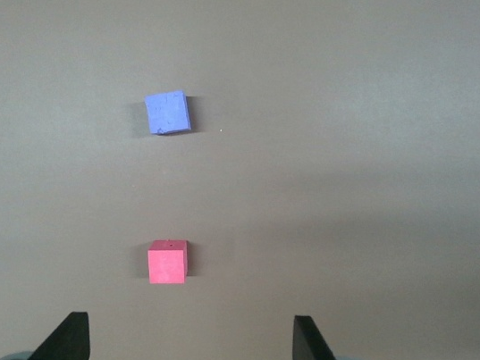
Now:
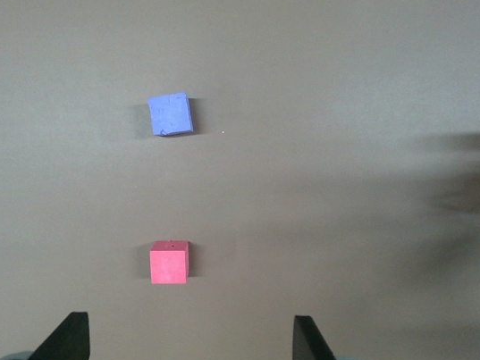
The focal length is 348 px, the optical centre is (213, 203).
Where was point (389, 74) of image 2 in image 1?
[388, 70]
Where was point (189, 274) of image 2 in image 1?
[188, 274]
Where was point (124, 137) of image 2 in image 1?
[121, 135]
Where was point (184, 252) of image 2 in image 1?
[183, 251]
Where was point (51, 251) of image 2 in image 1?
[49, 251]
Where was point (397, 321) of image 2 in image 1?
[397, 319]
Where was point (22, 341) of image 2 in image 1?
[22, 341]
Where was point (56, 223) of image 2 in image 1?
[54, 223]
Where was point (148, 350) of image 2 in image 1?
[148, 350]
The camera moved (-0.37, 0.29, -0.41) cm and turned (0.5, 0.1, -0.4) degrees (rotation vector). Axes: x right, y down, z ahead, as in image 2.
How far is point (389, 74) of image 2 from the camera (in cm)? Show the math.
Same point in image 1: (388, 70)
Lens distortion: small
Corrected for the turn = (388, 70) rotated by (-0.5, -0.1, 0.4) degrees = (388, 75)
Parallax in x = 388 - 389 = -1 px, too small to triangulate
Estimated depth ≈ 58.7 cm
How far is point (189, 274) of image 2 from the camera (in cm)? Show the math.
Same point in image 1: (188, 274)
Lens distortion: small
Corrected for the turn = (188, 274) rotated by (-0.5, -0.1, 0.4) degrees = (187, 277)
Parallax in y = 277 - 274 = 3 px, too small to triangulate
Estimated depth ≈ 65.0 cm
